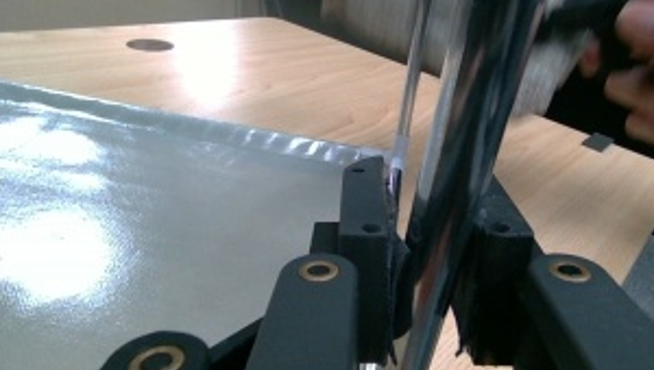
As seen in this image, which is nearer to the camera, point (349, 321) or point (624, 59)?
point (349, 321)

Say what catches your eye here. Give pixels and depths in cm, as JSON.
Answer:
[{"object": "grey shiny top panel", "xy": [68, 214], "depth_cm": 27.1}]

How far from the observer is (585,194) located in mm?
359

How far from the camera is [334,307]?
0.066 m

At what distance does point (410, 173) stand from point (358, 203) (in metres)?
0.274

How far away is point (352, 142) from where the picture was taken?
392mm

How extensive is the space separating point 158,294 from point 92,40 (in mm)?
423

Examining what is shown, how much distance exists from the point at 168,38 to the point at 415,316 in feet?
1.896

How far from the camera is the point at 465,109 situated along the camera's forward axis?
0.223 ft

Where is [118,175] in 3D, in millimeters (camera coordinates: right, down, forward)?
(-131, -6, 312)

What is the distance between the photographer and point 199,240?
0.864 feet

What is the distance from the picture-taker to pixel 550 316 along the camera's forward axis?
6.4 cm

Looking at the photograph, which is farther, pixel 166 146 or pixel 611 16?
pixel 166 146

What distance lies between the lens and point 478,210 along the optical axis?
7.6cm

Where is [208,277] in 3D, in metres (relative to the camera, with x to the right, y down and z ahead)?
(-0.058, 0.046, 0.239)

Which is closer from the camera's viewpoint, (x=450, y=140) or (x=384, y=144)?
(x=450, y=140)

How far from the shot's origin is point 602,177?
0.388 metres

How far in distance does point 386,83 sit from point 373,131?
14.1 cm
